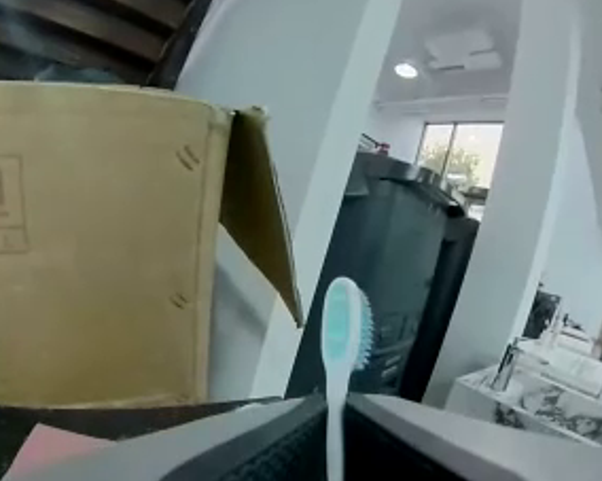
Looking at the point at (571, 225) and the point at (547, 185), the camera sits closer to the point at (547, 185).
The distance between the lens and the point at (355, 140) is 26 in.
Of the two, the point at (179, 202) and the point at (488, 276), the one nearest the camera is the point at (179, 202).
